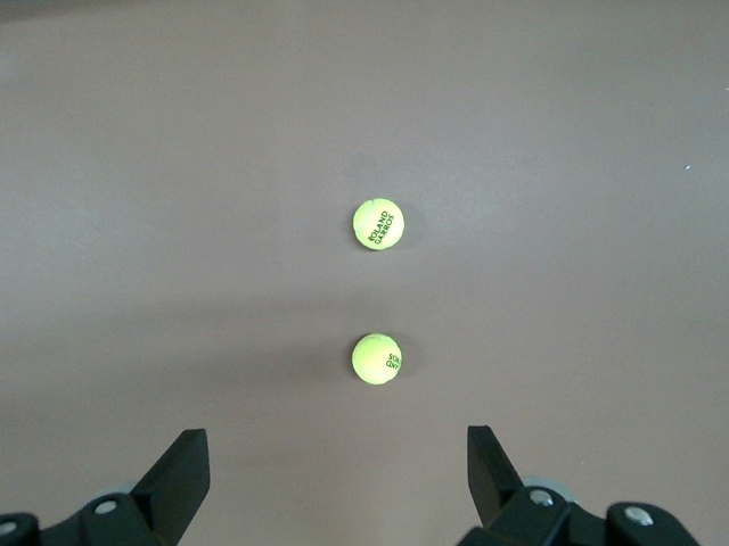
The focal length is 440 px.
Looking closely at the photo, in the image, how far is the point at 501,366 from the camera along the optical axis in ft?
2.124

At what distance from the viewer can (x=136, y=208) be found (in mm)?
625

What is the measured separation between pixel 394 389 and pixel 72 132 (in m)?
0.589

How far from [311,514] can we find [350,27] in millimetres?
712

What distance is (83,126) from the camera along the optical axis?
0.616 m

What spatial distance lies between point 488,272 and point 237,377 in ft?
1.298

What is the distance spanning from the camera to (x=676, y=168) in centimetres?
62.8

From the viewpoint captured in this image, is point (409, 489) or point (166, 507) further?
point (409, 489)

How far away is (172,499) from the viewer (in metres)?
0.122

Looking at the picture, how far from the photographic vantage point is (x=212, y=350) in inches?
25.24

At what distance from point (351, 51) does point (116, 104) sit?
33.8cm

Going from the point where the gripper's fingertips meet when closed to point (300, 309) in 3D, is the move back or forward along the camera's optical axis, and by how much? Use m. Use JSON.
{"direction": "forward", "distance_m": 0.475}

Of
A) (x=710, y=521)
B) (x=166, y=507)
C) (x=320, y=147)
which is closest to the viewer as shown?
(x=166, y=507)

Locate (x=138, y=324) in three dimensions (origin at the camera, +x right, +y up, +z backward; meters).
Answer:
(-0.332, -0.073, -0.637)

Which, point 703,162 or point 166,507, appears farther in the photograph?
point 703,162

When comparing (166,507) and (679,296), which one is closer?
(166,507)

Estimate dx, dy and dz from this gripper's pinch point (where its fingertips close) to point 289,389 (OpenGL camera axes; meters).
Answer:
(-0.102, -0.109, -0.483)

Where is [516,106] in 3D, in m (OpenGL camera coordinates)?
(0.211, 0.239, -0.620)

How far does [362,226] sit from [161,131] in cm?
32.0

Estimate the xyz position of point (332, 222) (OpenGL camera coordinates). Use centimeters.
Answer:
(-5.0, 7.5, -63.0)

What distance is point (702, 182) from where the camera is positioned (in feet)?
2.064

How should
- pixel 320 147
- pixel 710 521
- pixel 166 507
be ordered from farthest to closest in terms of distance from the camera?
pixel 710 521 > pixel 320 147 > pixel 166 507

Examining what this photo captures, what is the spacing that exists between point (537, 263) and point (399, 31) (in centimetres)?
38.2

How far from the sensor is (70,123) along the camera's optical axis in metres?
0.616

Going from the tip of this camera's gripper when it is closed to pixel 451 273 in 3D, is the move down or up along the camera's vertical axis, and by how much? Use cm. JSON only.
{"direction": "up", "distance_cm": 6.2}

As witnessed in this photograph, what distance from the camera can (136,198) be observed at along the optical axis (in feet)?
2.048

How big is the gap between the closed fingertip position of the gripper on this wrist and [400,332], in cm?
48.3
